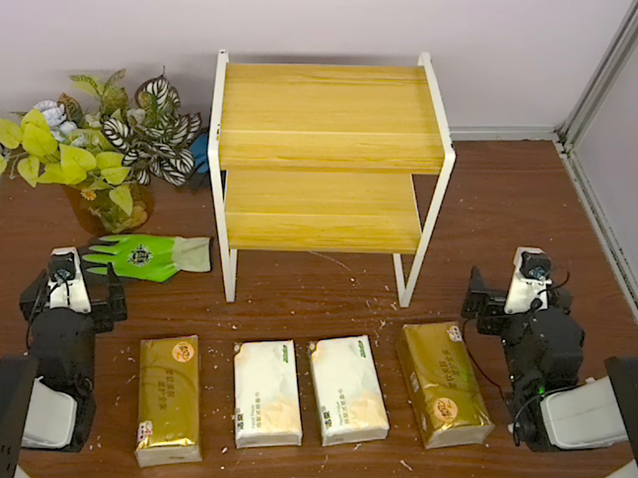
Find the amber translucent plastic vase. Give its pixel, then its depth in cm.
(101, 208), 102.9 cm
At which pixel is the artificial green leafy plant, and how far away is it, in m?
(104, 134), 0.845 m
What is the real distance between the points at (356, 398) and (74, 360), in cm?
38.2
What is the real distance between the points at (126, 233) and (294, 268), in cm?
30.6
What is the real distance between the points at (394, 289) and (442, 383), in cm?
20.8
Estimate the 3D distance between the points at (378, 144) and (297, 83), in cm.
15.4
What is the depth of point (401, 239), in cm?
87.7
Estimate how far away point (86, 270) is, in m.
1.01
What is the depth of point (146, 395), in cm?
83.5
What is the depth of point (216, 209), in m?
0.80
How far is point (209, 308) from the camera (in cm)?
99.2
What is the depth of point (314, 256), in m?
1.06
